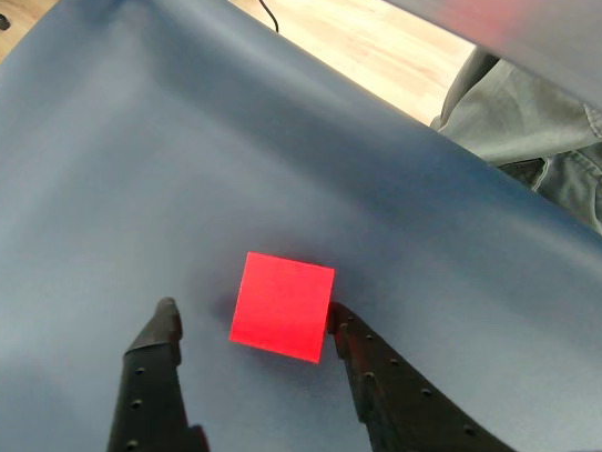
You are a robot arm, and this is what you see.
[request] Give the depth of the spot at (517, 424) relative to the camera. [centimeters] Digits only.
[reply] 13.3
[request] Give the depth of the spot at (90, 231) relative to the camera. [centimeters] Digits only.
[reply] 14.6
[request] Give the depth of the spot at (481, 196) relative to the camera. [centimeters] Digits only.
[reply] 14.7
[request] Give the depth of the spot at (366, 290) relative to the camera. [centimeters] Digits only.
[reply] 14.1
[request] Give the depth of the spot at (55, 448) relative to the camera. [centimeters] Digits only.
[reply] 13.1
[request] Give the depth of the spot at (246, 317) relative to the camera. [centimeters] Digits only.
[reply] 11.4
